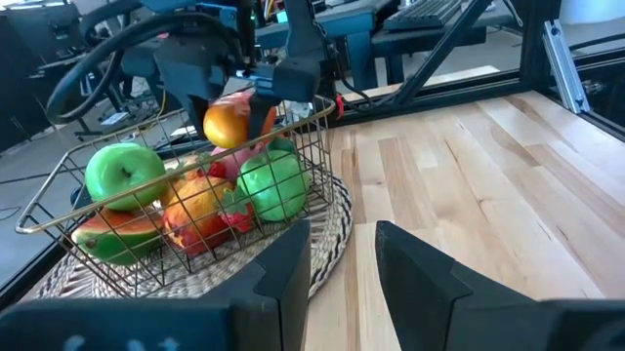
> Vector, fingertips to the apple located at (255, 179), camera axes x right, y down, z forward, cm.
(-7.5, -1.8, 23.2)
